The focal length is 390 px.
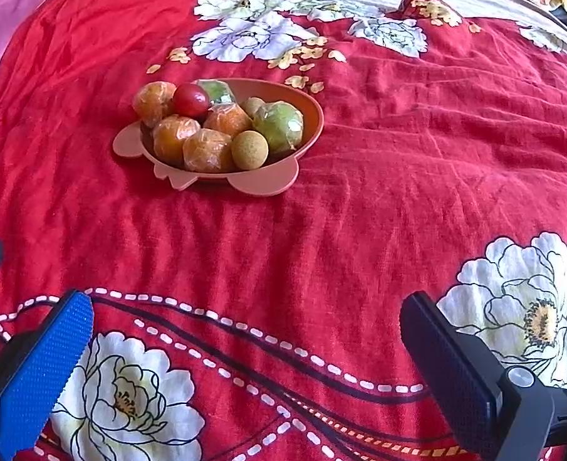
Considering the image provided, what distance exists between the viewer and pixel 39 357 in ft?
0.255

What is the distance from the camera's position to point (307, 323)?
195 mm

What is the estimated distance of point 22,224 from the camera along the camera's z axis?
233 millimetres

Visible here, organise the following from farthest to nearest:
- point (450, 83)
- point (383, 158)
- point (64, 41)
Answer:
1. point (64, 41)
2. point (450, 83)
3. point (383, 158)

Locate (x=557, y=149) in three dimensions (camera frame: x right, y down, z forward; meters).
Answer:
(0.249, -0.063, 0.276)

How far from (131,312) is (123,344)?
0.020m

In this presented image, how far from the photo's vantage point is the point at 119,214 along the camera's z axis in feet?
0.823

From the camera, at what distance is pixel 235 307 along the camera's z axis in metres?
0.208

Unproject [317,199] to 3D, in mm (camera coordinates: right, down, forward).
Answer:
(22, -20, 244)

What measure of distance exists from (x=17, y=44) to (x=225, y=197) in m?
0.360

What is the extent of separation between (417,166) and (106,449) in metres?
0.259

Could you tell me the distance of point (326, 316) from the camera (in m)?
0.196

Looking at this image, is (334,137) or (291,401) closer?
(291,401)

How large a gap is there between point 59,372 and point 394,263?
0.580ft

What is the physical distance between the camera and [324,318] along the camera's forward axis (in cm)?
19.6

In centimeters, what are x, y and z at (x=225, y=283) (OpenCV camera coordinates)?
(-3.2, 3.1, 21.6)

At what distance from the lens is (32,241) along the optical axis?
8.91 inches

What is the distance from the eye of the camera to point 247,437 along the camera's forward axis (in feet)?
0.522

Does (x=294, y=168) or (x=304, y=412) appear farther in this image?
(x=294, y=168)

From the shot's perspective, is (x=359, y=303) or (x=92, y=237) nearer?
(x=359, y=303)

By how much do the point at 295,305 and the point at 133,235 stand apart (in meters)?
0.116

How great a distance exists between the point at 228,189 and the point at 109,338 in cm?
12.7

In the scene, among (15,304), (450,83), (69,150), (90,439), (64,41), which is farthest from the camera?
(64,41)
